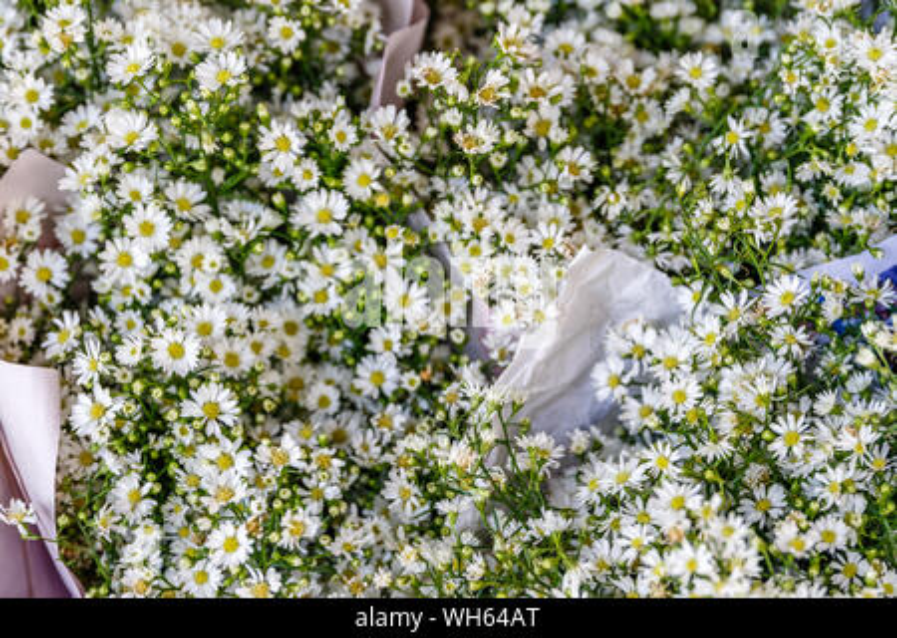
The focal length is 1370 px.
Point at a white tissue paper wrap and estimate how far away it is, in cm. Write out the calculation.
Location: (583, 337)
Edges: (529, 417), (636, 260)
Span in pixels = √((636 - 529)² + (417 - 260)²) = 190 px
Actual span ≈ 6.2 cm
Depth = focal length · actual span / span in pixels = 1370 · 6.2 / 190 = 44.7 cm
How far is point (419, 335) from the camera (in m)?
0.461
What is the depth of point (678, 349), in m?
0.425
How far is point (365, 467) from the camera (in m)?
0.458
